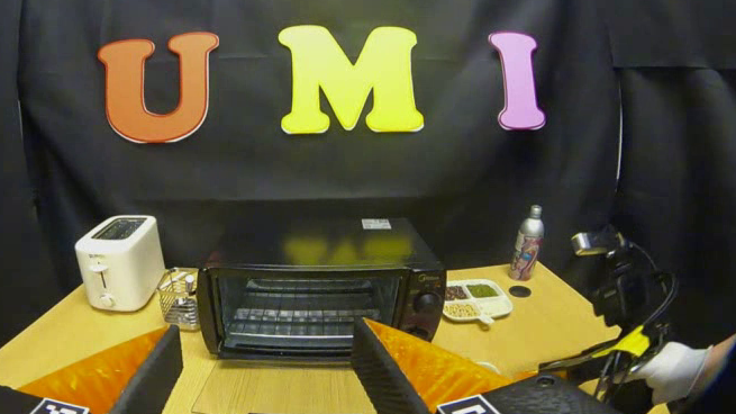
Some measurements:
the white toaster near [118, 262] observed depth ... 53.5 cm
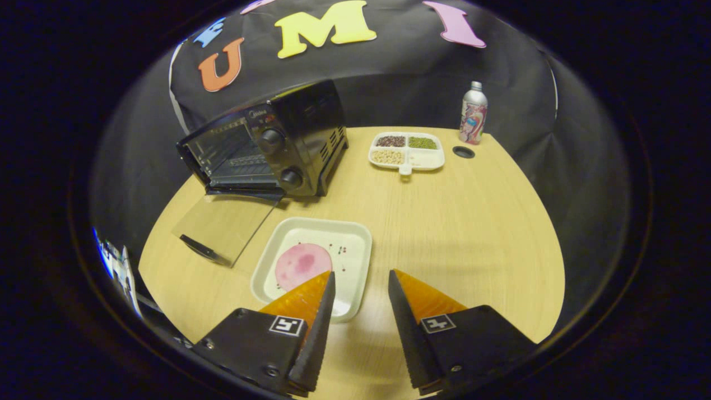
the surface at [365, 161] observed depth ... 36.5 cm
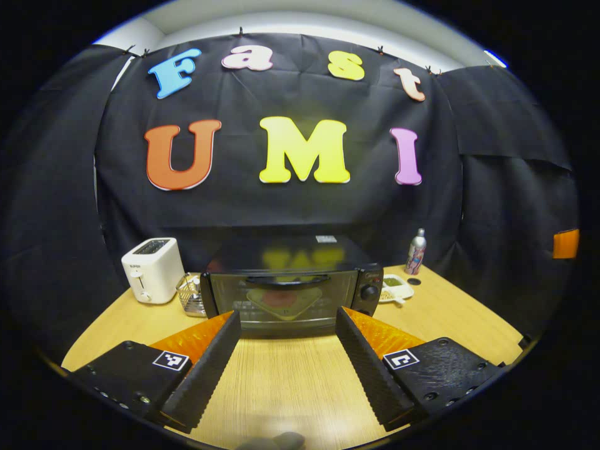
the white toaster near [152, 269] observed depth ... 40.9 cm
